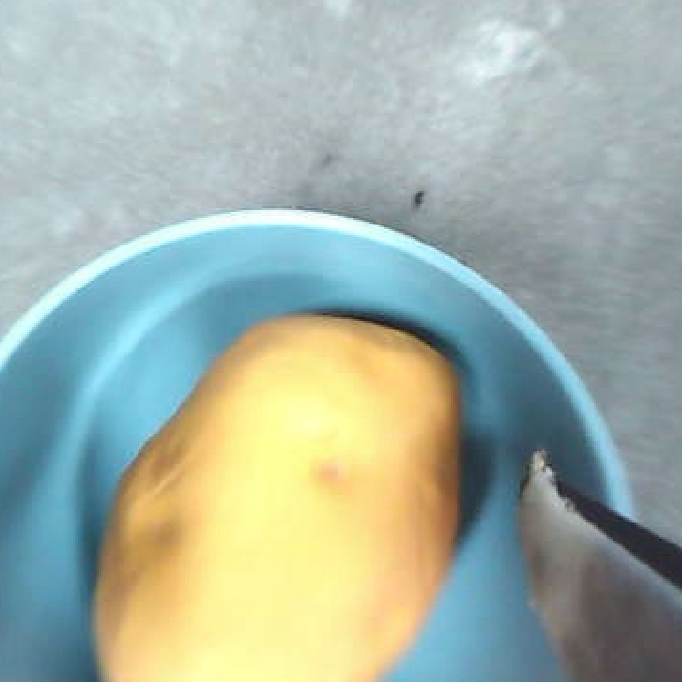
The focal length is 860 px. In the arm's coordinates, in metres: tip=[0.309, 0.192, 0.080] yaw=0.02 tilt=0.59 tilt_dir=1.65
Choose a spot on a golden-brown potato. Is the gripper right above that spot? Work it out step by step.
Golden-brown potato: at (291, 516)
Spot straight below the gripper: (248, 492)
Offset right in the image ≈ 0.007 m
Offset up in the image ≈ -0.004 m
Image right, in the arm's axes = (cos(yaw), sin(yaw)) = (cos(0.02), sin(0.02)) = (1.000, 0.020)
Image up, in the arm's axes = (-sin(yaw), cos(yaw)) = (-0.020, 1.000)
Move = offset right × image right + offset up × image up = 0.007 × (1.000, 0.020) + (-0.004) × (-0.020, 1.000) = (0.007, -0.004) m
Goal = tip + move = (0.309, 0.192) + (0.007, -0.004) = (0.316, 0.188) m
Length of the move = √(0.007² + (-0.004)²) = 0.008 m
Lined up (within 0.02 m)? 0.008 < 0.02, so yes
